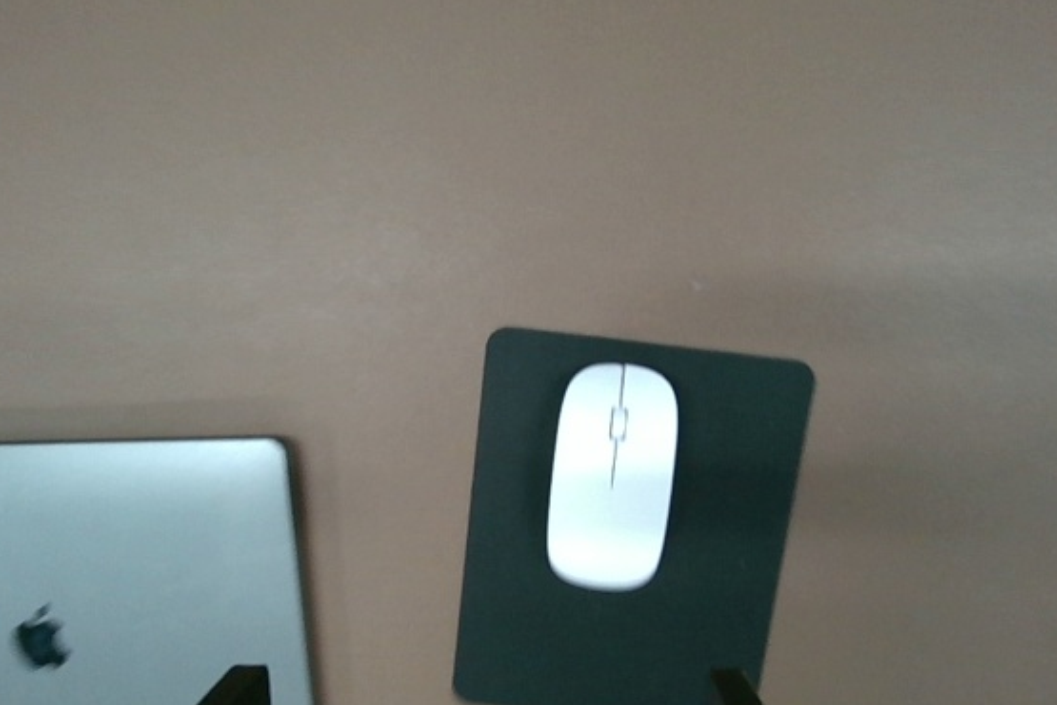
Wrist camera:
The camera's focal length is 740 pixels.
How wide is the mouse, for grasping purposes? Roughly is fine. Don't use digits.
Answer: six centimetres
Depth of the mouse from the viewer? Roughly is fine. Don't use digits.
Answer: thirty-five centimetres
What's the z-distance of the silver laptop from the camera? Roughly is fine. Don't use digits.
Answer: forty centimetres
How long does the mouse measure from end to end? Roughly is fine. Don't use digits.
Answer: twelve centimetres
